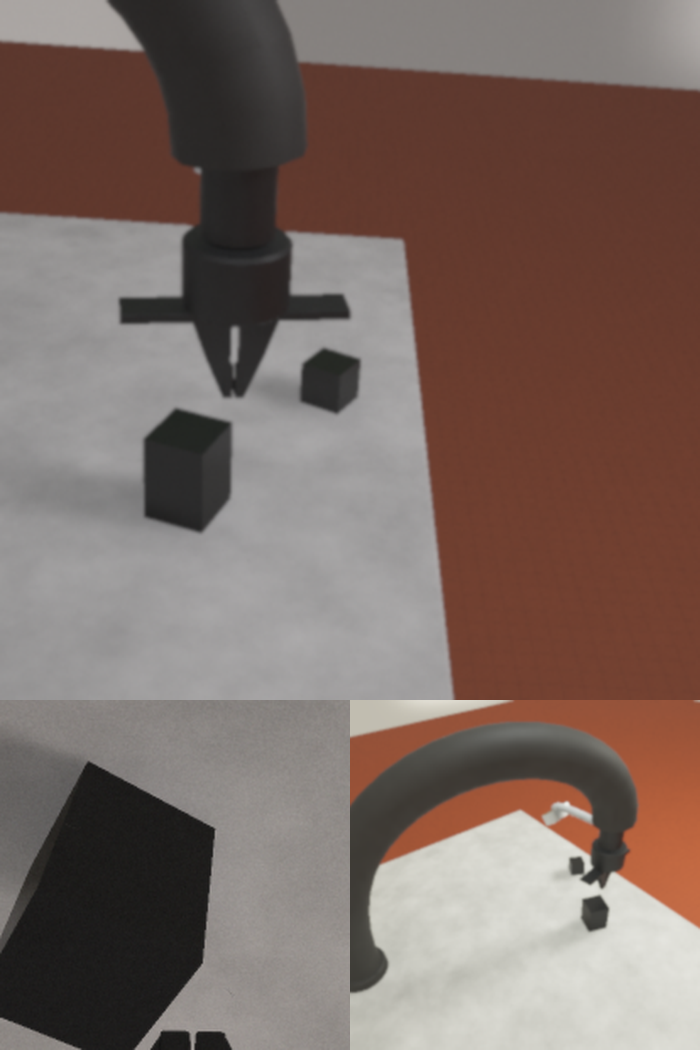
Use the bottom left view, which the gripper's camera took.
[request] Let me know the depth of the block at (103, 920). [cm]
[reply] ~15.9cm
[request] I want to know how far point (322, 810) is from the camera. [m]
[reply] ~0.202m
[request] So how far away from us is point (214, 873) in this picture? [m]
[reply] ~0.217m
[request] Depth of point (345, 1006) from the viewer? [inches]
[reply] ~9.6in
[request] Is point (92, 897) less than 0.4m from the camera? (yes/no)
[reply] Yes
